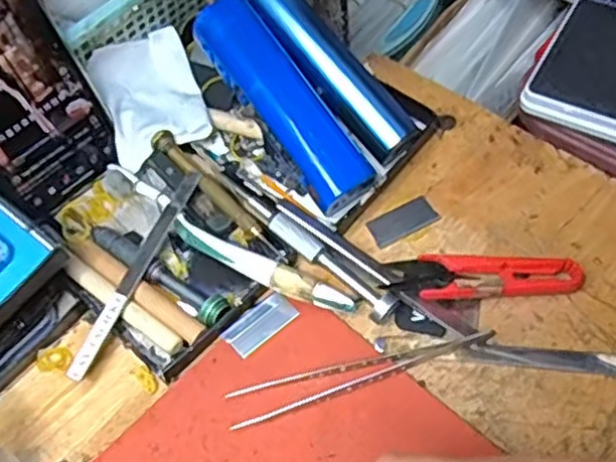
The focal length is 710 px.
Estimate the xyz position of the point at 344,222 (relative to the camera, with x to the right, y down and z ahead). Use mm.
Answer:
(20, -4, 390)

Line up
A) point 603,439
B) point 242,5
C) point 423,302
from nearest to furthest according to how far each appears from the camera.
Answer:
1. point 603,439
2. point 423,302
3. point 242,5

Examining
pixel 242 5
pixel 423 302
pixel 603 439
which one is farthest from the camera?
pixel 242 5

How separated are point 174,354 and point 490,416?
16.1cm

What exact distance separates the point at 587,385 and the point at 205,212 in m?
0.219

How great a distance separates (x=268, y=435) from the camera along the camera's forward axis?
13.33 inches

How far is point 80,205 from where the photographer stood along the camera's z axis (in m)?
0.421

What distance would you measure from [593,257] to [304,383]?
0.168m

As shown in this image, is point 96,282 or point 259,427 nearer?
point 259,427

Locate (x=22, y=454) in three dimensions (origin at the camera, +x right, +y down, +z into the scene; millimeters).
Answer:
(-143, 112, 351)

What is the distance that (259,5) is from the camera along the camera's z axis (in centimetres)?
41.3

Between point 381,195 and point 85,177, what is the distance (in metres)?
0.174

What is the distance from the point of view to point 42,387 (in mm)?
369

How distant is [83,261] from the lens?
1.277 feet

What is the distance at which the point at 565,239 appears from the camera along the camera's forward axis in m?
0.385

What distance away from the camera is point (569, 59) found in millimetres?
458

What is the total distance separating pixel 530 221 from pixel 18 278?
0.274m

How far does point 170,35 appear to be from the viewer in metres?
0.457

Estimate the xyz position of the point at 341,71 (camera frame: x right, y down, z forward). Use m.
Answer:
(0.019, -0.090, 0.407)

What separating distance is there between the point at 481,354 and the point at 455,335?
0.052ft

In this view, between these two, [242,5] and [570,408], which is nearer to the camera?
[570,408]

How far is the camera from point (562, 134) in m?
0.454

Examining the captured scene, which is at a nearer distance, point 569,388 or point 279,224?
point 569,388
